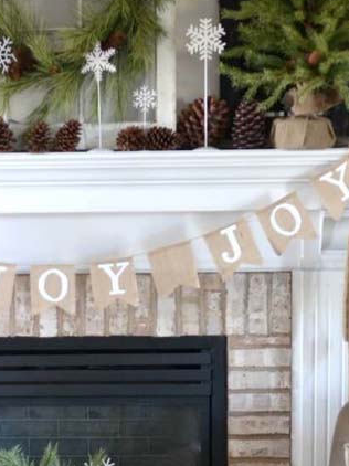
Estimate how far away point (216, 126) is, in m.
3.377
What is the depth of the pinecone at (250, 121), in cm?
335.5
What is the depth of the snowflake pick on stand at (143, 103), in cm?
337.5
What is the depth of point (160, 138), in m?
3.352
